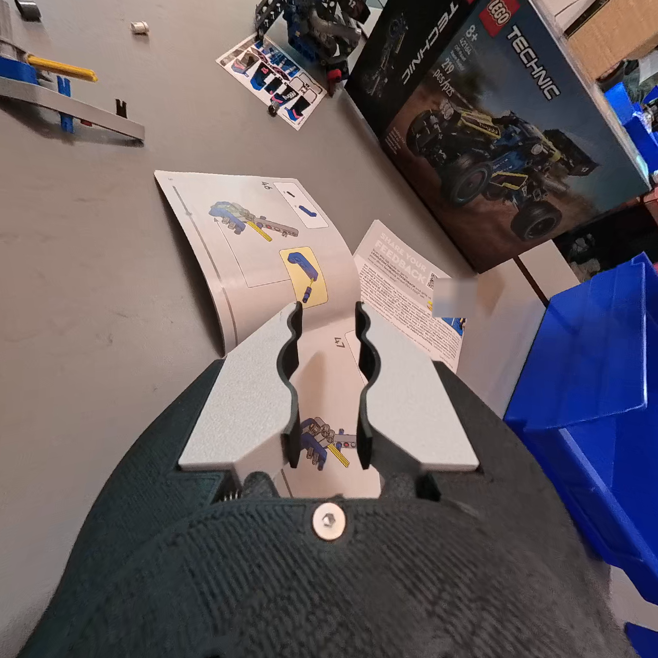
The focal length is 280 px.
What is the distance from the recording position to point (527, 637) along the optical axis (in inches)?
1.50

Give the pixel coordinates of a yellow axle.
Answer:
(63,68)

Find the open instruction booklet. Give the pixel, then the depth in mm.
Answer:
(256,242), 168 mm

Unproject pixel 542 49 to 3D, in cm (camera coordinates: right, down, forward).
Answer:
(15.5, -20.3, 20.1)

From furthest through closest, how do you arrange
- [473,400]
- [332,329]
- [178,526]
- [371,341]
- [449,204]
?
[449,204] → [332,329] → [371,341] → [473,400] → [178,526]

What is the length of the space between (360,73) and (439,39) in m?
0.08

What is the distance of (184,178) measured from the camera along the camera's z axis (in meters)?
0.18

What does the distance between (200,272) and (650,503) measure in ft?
1.62

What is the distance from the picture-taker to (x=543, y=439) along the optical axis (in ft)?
0.75

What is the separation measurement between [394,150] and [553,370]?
0.925ft

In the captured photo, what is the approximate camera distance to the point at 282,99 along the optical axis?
250 mm

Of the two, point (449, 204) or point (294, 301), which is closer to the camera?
point (294, 301)

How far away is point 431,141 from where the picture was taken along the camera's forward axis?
27.3 cm

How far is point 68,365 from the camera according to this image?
0.412ft

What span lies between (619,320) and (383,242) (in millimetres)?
241

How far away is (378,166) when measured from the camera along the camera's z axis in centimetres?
29.4

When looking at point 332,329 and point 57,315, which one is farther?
point 332,329

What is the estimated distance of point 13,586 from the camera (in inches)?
3.94

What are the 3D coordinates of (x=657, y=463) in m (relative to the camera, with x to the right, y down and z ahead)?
(0.383, 0.157, 0.322)
